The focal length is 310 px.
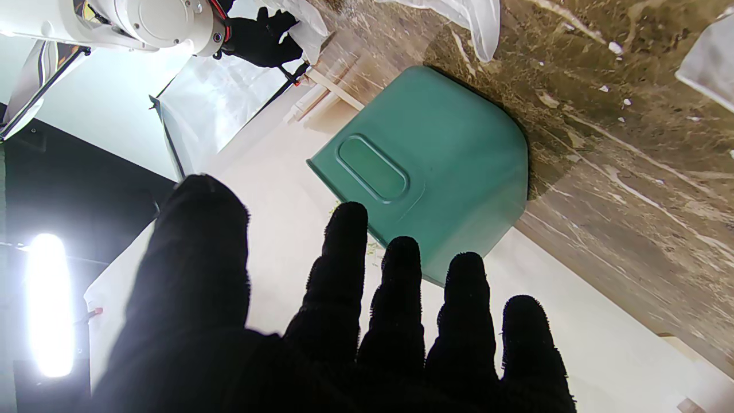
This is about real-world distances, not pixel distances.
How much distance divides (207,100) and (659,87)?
2422 millimetres

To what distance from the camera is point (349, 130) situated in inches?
11.40

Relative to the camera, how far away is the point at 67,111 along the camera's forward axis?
216.2 centimetres

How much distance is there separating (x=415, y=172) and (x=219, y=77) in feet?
7.699

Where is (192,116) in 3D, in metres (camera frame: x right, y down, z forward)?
(-1.212, -0.642, 2.109)

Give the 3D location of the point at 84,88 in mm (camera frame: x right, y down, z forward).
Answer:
(-1941, -830, 2085)

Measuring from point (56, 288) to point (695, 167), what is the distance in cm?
270.7

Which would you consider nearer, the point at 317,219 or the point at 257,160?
the point at 317,219

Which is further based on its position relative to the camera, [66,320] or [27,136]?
[27,136]

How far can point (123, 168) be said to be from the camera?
2525mm

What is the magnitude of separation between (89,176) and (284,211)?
8.063 ft

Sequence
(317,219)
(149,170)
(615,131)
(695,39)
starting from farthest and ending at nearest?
1. (149,170)
2. (317,219)
3. (615,131)
4. (695,39)

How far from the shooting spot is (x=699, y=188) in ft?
0.533

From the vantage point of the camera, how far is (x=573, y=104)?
18.8 cm

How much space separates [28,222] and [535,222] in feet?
10.369

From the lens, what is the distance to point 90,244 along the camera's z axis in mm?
2355

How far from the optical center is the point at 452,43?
237mm

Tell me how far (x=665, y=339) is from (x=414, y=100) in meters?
0.473

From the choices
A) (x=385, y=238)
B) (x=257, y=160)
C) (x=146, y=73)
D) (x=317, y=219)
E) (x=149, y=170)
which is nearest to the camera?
(x=385, y=238)

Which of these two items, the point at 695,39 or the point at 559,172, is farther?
the point at 559,172

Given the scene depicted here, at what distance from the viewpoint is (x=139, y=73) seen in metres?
2.095

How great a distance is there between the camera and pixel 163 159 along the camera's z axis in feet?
8.259

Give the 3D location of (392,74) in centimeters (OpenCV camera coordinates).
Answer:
(2.7, -17.6, 40.2)
